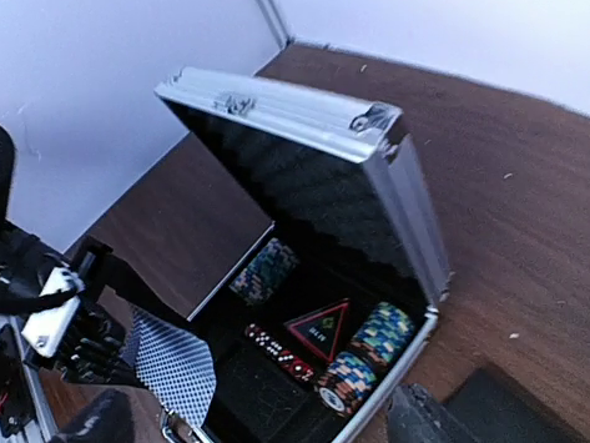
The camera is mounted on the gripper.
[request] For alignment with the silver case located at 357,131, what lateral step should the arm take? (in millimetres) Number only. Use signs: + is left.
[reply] -45
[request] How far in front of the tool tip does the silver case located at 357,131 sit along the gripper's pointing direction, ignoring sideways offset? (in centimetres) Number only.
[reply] 12.0
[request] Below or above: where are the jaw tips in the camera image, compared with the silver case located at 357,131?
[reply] below
